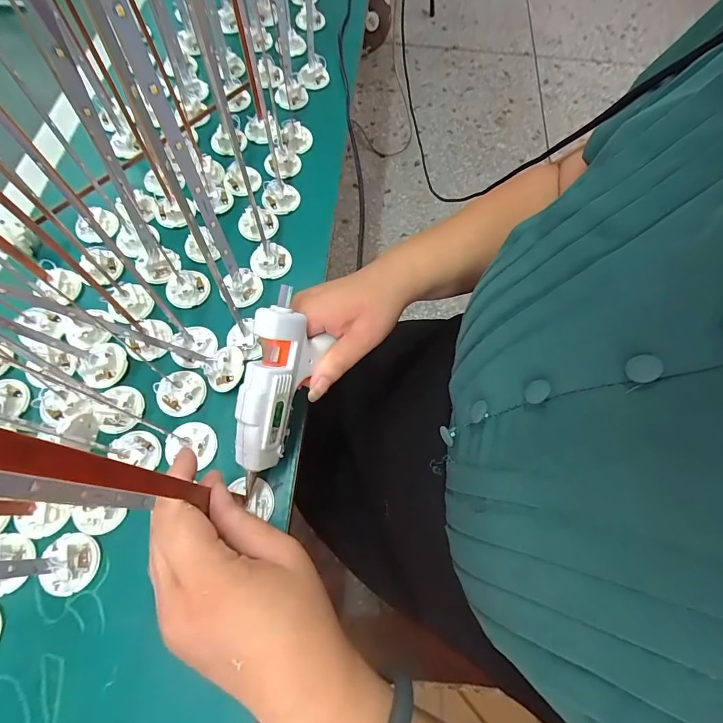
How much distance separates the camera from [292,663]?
0.588 feet

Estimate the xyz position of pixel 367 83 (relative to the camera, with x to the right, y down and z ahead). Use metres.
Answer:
(0.021, -1.027, 1.466)

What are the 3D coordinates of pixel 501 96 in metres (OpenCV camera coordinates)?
(0.538, -1.019, 1.526)

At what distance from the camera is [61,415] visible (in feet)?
1.016

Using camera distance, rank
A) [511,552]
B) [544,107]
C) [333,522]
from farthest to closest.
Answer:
1. [544,107]
2. [333,522]
3. [511,552]

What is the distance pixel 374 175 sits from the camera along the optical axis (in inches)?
53.00

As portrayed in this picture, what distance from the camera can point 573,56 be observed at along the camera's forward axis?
159.8 centimetres

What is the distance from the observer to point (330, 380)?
29.6 centimetres

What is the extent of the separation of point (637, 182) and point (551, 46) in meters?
1.972

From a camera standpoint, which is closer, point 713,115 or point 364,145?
point 713,115

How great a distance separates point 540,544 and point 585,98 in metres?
1.929

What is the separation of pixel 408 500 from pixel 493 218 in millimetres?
491

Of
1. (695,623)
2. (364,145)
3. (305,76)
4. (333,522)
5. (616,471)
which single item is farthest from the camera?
(364,145)

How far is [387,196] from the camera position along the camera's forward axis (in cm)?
133.1

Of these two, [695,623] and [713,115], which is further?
[713,115]

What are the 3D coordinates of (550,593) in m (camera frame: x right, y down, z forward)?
(0.072, 0.088, 0.151)

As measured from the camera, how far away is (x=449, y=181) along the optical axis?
140.6cm

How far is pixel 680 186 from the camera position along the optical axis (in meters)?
0.173

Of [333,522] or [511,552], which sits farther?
[333,522]

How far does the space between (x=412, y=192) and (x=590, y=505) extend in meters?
1.395

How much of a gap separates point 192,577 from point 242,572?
0.069 ft

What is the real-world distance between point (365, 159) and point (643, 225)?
4.382 feet

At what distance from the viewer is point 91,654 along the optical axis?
0.885 ft
